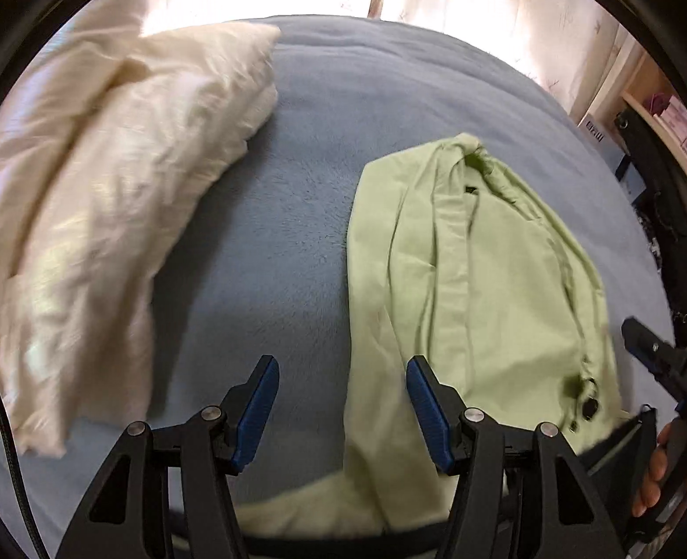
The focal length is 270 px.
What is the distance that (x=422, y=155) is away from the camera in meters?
0.176

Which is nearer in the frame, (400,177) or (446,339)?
(446,339)

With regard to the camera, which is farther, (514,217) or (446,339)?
(514,217)

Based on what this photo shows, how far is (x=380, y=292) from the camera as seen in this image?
0.437ft

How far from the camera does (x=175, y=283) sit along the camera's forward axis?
13.5 centimetres

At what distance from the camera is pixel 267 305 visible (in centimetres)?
13.9

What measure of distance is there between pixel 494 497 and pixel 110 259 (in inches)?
4.80

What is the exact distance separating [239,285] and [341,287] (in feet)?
0.186

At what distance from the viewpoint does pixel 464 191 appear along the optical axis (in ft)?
0.570

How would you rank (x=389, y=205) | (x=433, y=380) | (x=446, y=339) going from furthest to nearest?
(x=389, y=205) > (x=446, y=339) > (x=433, y=380)

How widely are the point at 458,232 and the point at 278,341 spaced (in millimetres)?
121

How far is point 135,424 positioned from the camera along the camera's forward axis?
5.7 centimetres

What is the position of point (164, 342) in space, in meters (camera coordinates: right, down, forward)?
(-0.099, 0.033, 0.121)

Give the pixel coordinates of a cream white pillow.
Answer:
(113, 206)

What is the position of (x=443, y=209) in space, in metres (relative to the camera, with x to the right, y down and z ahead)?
(0.062, -0.044, 0.156)

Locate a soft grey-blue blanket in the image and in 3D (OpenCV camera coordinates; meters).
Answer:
(297, 193), at (-0.030, -0.057, 0.171)

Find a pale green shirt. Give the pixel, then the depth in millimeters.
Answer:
[495, 277], 147 millimeters

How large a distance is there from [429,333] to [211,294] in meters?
0.118

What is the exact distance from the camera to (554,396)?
129mm

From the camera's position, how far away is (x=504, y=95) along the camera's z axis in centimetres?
33.3
